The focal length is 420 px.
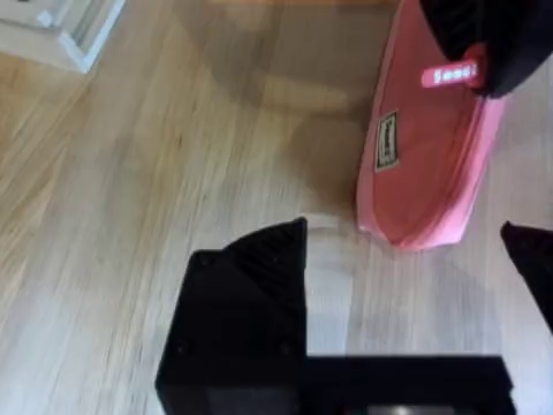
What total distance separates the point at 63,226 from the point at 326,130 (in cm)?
20.7

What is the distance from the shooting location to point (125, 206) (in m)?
0.32

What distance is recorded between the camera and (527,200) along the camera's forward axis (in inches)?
11.89

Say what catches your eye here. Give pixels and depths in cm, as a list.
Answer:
- puller (452, 74): 17.3 cm
- white slatted rack (50, 29): 31.8 cm

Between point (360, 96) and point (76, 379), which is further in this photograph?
point (360, 96)

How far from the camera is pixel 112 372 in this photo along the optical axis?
28.5 cm

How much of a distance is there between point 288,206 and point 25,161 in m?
0.20

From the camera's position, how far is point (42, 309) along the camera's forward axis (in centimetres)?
30.0

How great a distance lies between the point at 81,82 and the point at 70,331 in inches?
7.67

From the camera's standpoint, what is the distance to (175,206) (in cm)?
31.7

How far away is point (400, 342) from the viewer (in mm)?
278

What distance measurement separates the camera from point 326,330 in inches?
11.15

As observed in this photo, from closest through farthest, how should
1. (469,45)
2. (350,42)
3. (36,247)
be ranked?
1. (469,45)
2. (36,247)
3. (350,42)

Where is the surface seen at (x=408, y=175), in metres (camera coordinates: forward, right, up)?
(0.244, 0.079, 0.019)

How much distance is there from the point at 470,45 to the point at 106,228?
0.863ft

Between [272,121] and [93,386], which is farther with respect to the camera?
[272,121]

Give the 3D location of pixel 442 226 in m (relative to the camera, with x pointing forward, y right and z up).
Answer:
(0.225, 0.092, -0.010)

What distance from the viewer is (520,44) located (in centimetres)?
15.1
